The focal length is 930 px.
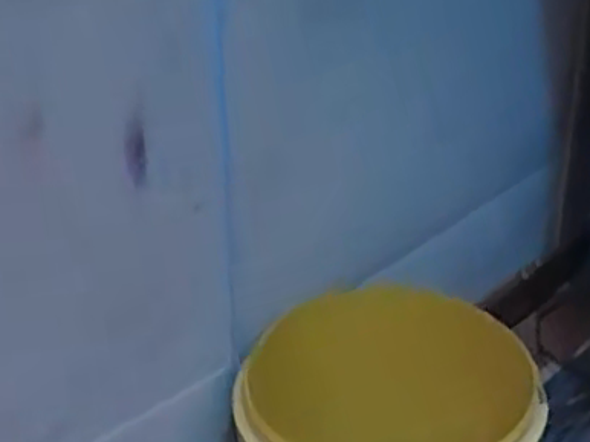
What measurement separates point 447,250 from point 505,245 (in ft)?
0.39

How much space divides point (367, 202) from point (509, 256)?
0.31 metres

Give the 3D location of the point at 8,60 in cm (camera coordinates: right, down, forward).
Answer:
(-17.5, -9.9, 59.0)

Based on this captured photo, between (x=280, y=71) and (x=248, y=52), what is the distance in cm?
7.9

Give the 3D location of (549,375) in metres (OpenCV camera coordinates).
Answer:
(0.349, 0.212, 1.255)

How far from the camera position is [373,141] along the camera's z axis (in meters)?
1.02

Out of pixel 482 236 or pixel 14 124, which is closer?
pixel 14 124

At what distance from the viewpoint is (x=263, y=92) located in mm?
800

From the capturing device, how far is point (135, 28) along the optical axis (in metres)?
0.56

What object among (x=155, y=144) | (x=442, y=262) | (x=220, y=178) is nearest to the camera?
(x=155, y=144)

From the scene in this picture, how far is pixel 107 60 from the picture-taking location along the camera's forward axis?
600 mm

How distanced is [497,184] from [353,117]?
343 mm

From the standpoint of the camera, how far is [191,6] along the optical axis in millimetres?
561

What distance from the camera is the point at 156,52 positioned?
23.97 inches

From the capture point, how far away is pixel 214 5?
58.2cm

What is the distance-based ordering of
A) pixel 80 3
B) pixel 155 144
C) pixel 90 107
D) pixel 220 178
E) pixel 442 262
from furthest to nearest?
pixel 442 262, pixel 220 178, pixel 155 144, pixel 90 107, pixel 80 3

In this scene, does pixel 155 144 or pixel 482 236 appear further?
pixel 482 236

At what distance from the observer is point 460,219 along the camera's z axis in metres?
1.20

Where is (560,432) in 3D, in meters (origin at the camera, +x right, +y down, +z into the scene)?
(0.346, 0.276, 1.194)

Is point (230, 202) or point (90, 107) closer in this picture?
point (90, 107)

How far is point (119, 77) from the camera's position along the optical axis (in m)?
0.64

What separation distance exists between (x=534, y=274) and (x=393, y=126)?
0.41 m

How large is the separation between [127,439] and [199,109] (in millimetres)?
350
